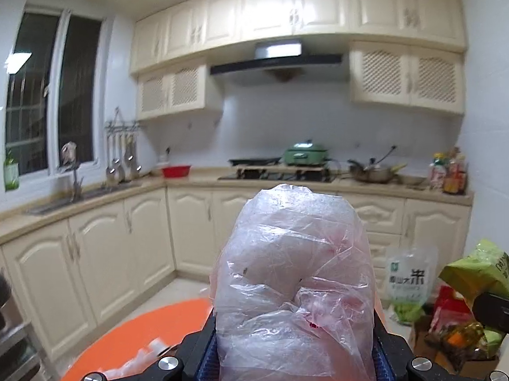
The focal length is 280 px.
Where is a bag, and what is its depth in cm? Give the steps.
Location: (292, 302)
Edges: (215, 323), (373, 313)
Span in pixels = sqrt((373 - 215)**2 + (323 - 313)**2) = 158 px
Actual span ~ 5.8 cm
Distance from the camera = focal length * actual span / span in pixels = 280 * 5.8 / 158 = 10.3 cm
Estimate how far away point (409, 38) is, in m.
1.408
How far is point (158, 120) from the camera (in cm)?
226.1
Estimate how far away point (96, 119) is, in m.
1.787
